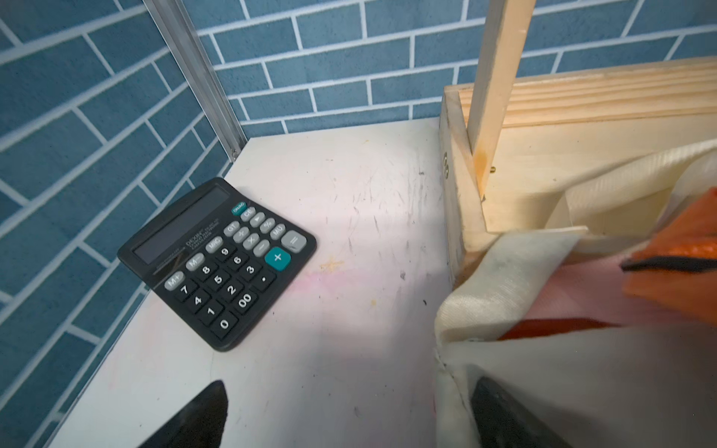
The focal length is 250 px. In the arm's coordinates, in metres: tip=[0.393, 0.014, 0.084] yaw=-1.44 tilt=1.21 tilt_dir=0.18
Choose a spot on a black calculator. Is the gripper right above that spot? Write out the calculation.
Black calculator: at (217, 254)
Going straight down, the gripper lands at: (367, 418)
Error right in the picture ≈ -0.127 m
Error up in the picture ≈ 0.117 m
Picture right, in the arm's axes = (cos(yaw), sin(yaw)) = (cos(-1.44), sin(-1.44)) = (0.130, -0.991)
Picture up, in the arm's axes = (-sin(yaw), cos(yaw)) = (0.991, 0.130)
Move = error right · picture right + error up · picture up = -0.127 · (0.130, -0.991) + 0.117 · (0.991, 0.130) = (0.099, 0.141) m
Goal = tip + move = (0.393, 0.014) + (0.099, 0.141) = (0.492, 0.155) m
Distance to move = √(0.099² + 0.141²) = 0.172 m
Lined up (within 0.02 m)? 0.172 ≥ 0.02, so no
